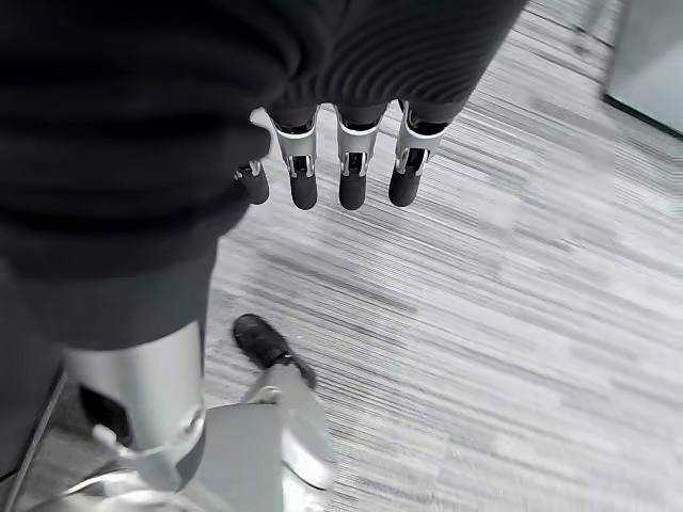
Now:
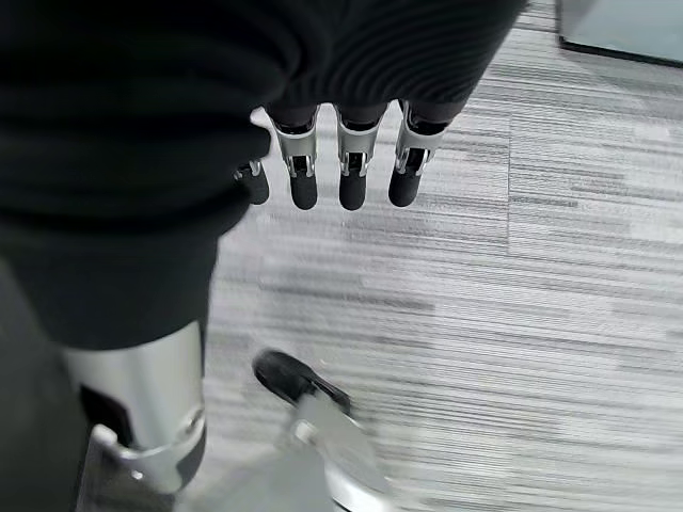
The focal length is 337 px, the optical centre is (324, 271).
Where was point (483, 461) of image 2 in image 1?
[422, 457]
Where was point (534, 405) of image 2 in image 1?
[479, 419]
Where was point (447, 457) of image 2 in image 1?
[391, 446]
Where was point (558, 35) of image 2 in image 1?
[603, 87]
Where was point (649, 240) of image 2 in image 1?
[622, 299]
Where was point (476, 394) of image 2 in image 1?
[431, 397]
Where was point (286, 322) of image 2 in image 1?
[275, 291]
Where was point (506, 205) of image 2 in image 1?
[507, 234]
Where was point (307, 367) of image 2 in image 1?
[284, 340]
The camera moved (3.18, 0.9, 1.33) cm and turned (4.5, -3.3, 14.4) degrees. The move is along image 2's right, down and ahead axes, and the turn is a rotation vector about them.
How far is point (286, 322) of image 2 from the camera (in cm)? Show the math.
Match in image 1: (275, 291)
Lens distortion: small
Without the rotation = (275, 291) rotated by (-4.5, 3.3, -14.4) degrees = (304, 326)
Shift in x = 304 − 286 = 18 px
Pixels from centre = 304 − 324 = -20 px
Depth = (focal length × move right − pixels from centre × move ahead) ÷ shift = (337 × 3.18 − (-20) × 1.33) ÷ 18 = (1071.66 − (-26.6)) ÷ 18 = 1098.26 ÷ 18 = 61.0 cm
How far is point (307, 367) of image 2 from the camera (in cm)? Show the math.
Match in image 1: (284, 340)
Lens distortion: small
Without the rotation = (284, 340) rotated by (-4.5, 3.3, -14.4) degrees = (325, 373)
Shift in x = 325 − 307 = 18 px
Pixels from centre = 325 − 324 = 1 px
Depth = (focal length × move right − pixels from centre × move ahead) ÷ shift = (337 × 3.18 − 1 × 1.33) ÷ 18 = (1071.66 − 1.33) ÷ 18 = 1070.33 ÷ 18 = 59.5 cm
